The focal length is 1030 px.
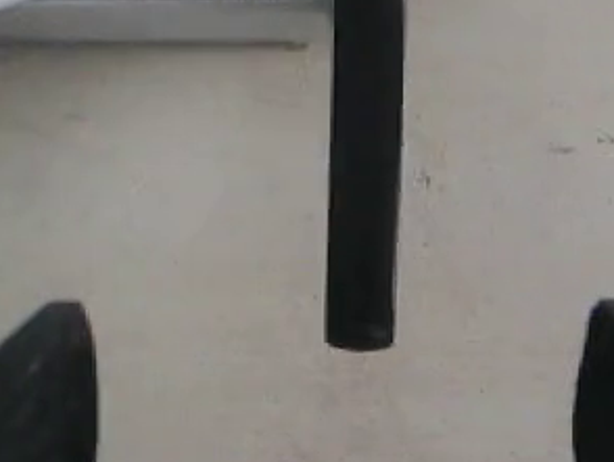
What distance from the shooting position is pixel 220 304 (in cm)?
32.0

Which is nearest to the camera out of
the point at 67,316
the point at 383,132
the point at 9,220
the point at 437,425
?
the point at 67,316

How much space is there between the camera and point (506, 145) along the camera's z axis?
1.064 feet

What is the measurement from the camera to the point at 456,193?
1.056 feet

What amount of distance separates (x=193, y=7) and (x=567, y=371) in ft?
0.51

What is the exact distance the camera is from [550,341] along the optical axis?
310mm

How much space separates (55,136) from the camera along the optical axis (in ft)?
1.10

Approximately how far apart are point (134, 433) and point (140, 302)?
38 mm

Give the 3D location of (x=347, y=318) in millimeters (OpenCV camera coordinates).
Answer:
(8, 18, 216)

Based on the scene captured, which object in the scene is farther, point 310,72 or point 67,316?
point 310,72

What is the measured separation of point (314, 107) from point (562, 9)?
0.09 meters

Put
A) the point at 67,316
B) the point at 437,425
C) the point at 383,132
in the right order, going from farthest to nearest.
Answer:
the point at 437,425
the point at 383,132
the point at 67,316

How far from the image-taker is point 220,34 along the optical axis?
12.81 inches

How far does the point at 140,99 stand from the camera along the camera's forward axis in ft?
1.11

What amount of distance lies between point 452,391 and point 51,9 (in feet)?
0.54

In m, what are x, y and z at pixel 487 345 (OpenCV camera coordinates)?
(0.054, 0.034, 0.311)

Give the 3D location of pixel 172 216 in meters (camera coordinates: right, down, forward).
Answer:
(-0.042, -0.005, 0.327)

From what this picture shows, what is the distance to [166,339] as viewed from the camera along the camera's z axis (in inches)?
12.56

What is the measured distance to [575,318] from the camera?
311 mm

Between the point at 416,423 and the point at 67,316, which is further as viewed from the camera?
the point at 416,423

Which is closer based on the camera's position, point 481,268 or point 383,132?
point 383,132

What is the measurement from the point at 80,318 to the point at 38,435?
0.02m

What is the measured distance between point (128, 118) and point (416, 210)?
0.10 meters
